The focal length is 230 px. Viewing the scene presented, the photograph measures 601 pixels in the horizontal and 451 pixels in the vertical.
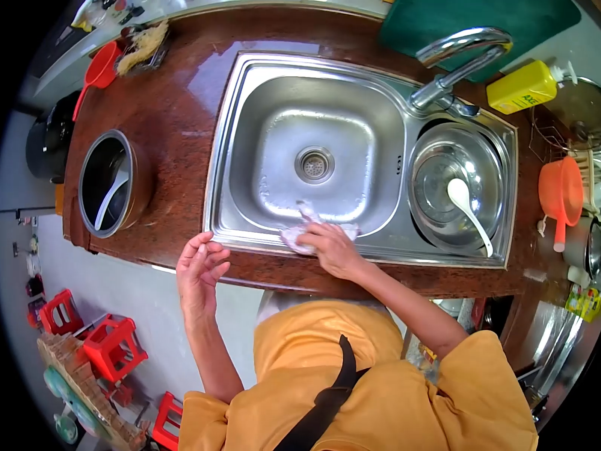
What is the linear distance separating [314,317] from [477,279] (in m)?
0.418

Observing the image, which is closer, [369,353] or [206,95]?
[369,353]

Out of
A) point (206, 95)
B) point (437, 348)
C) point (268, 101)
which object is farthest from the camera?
point (268, 101)

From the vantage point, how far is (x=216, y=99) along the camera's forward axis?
0.415m

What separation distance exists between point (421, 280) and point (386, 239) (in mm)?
119

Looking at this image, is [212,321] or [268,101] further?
[268,101]

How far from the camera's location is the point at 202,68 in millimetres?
408

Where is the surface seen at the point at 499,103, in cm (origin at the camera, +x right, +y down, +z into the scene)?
(47.4, -31.6, 35.1)

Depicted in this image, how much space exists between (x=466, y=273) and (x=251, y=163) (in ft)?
2.019

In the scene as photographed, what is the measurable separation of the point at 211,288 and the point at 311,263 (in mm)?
196

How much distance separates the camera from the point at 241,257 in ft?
1.456

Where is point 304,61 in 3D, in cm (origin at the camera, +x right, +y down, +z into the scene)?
(-0.8, -35.1, 40.8)

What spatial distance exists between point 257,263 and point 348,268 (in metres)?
0.177

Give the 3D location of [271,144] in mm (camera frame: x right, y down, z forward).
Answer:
(-86, -225, 623)

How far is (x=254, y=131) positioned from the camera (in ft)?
1.885

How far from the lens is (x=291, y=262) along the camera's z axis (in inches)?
17.33

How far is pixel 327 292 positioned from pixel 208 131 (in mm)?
409

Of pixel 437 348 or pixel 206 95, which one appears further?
pixel 206 95

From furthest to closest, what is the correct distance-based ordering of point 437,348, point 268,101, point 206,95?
point 268,101 → point 206,95 → point 437,348

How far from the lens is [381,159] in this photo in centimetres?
57.4

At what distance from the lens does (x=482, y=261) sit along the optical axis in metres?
0.455

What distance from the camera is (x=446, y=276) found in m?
0.436

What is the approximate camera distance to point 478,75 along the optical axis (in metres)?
0.350
